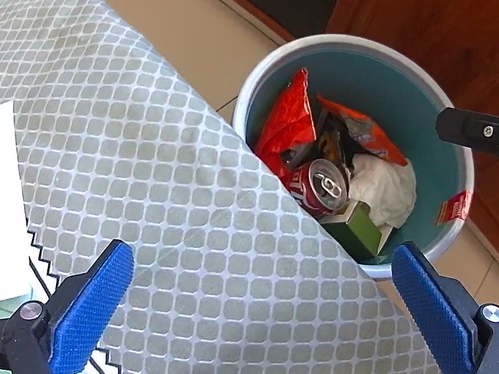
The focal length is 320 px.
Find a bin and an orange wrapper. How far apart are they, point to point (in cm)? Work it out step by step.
Bin: pixel (354, 46), depth ≈ 30.8 cm
Orange wrapper: pixel (367, 136), depth ≈ 33.9 cm
Gap in the image plane ≈ 9.2 cm
Depth gap = 33.9 − 30.8 = 3.1 cm
Distance = √(gap in the image plane² + depth gap²) = √(9.2² + 3.1²) = 9.7 cm
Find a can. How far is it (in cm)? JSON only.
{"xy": [320, 185], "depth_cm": 30.8}
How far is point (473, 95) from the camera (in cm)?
46.0
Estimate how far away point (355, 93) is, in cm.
35.7
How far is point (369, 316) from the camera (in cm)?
15.2
